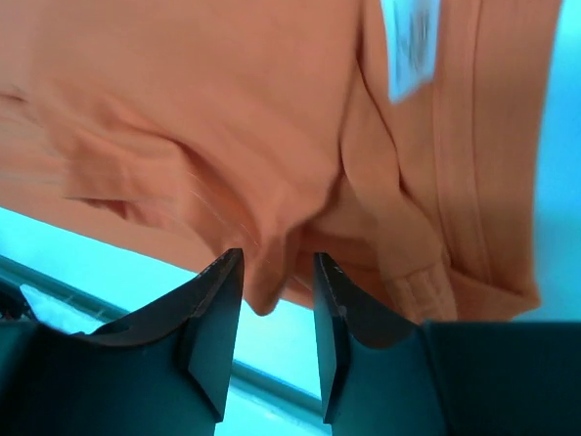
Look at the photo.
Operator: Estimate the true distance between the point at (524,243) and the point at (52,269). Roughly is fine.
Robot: Approximately 40 centimeters.
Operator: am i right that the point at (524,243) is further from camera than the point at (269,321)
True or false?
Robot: False.
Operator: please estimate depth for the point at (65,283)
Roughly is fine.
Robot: About 38 centimeters from the camera.
